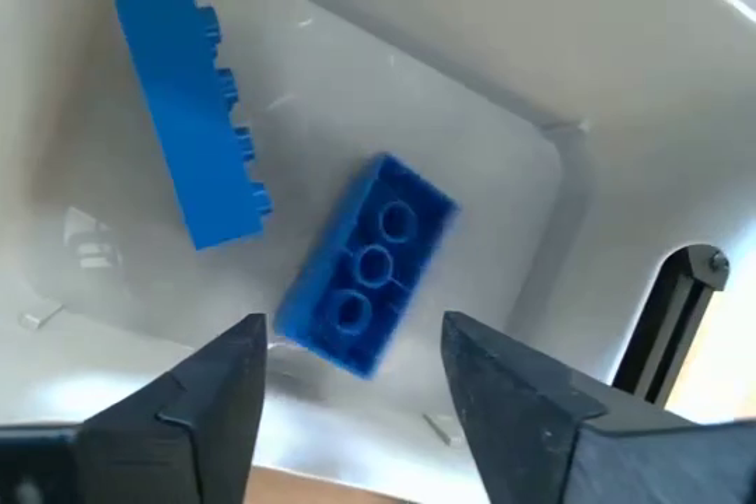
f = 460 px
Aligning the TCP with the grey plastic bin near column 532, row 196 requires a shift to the right.
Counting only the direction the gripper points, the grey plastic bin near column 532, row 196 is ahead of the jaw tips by 8.2 centimeters.
